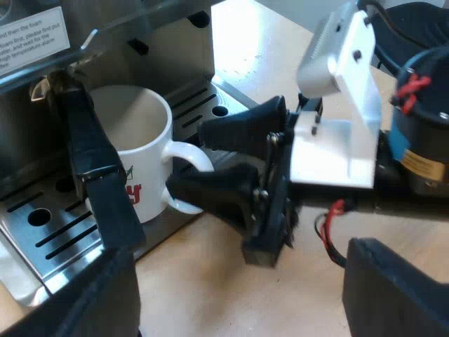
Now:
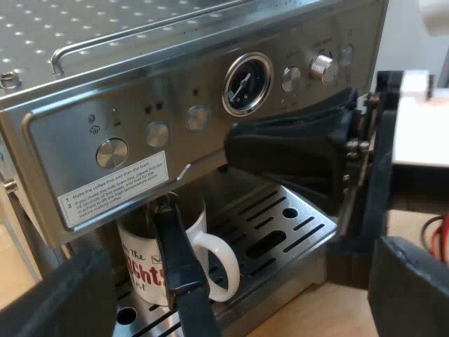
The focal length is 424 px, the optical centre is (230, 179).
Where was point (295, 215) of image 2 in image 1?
[225, 113]
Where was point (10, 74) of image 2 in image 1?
out of view
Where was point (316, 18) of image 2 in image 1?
out of view
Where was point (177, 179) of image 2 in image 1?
[82, 48]
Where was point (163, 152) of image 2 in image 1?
[59, 8]
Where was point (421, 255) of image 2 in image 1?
on the gripper
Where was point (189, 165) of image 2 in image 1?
[96, 31]
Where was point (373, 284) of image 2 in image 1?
on the gripper
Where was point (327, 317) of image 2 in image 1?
hidden
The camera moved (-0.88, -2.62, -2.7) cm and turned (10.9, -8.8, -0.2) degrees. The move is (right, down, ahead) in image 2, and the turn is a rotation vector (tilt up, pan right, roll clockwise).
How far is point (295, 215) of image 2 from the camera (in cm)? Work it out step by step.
In image 1: (225, 113)
Lens distortion: small
With the camera's turn undone = (225, 113) rotated by (-10.9, 8.8, 0.2) degrees = (291, 194)
Disparity in y = 194 - 215 = -21 px
Pixels from centre = 194 - 179 = 15 px
Depth = (focal length * move down - pixels from centre * move ahead) / disparity = (424 * (-2.62) - 15 * (-2.7)) / (-21) = (-1110.88 - (-40.5)) / (-21) = -1070.38 / (-21) = 51.0 cm
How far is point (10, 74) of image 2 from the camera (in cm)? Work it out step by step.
In image 1: out of view, so can't triangulate
Estimated depth ≈ 20.3 cm
